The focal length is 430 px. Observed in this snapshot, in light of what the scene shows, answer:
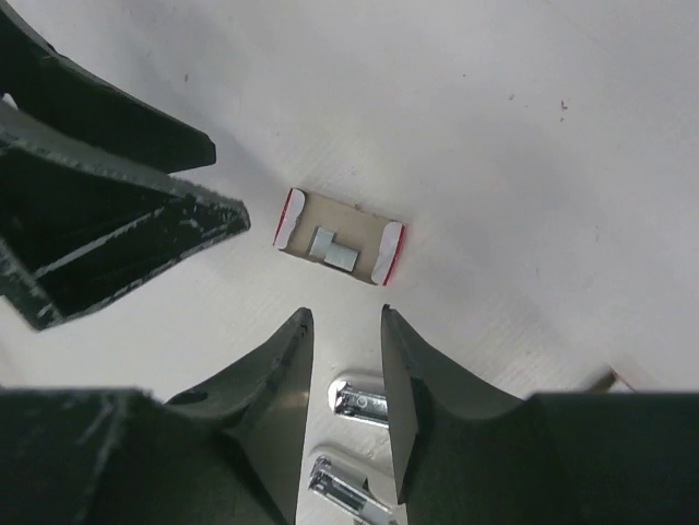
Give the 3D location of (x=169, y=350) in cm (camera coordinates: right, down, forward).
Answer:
(-12.5, 5.8, 29.1)

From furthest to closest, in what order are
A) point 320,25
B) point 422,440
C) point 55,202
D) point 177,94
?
point 177,94
point 320,25
point 55,202
point 422,440

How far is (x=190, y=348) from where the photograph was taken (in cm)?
28.8

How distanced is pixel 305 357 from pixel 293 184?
0.170 metres

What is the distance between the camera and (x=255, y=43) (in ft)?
0.894

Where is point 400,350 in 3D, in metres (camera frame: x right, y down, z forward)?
(0.012, 0.020, 0.102)

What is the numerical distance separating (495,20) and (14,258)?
0.255m

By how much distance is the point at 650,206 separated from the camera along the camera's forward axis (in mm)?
221

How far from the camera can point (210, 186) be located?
282mm

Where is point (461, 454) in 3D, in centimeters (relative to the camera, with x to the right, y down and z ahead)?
(1.3, 2.2, 5.0)

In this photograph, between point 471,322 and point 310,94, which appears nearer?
point 471,322

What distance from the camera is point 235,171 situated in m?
0.277

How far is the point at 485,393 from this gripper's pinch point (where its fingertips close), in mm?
78

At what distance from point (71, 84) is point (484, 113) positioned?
209mm

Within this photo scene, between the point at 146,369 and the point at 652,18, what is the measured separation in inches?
14.55

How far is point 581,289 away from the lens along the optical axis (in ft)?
0.753

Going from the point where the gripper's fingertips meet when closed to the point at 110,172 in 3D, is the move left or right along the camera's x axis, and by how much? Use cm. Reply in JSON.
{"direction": "left", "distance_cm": 7.9}

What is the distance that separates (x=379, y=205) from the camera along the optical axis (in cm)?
25.5

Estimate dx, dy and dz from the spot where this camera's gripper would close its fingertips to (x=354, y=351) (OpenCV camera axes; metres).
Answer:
(0.003, 0.035, 0.111)

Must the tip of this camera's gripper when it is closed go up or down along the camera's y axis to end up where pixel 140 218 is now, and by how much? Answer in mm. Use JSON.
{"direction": "up", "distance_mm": 35}

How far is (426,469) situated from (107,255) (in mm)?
144

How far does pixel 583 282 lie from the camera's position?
0.753 ft

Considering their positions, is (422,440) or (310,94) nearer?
(422,440)

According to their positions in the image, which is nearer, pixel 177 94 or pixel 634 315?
pixel 634 315

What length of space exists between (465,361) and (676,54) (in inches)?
7.68

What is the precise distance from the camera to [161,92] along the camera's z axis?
289 millimetres

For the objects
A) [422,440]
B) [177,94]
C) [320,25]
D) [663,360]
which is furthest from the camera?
[177,94]
